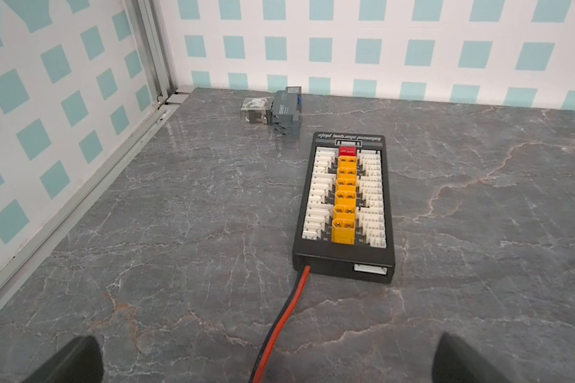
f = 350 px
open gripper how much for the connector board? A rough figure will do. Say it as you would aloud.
seven centimetres
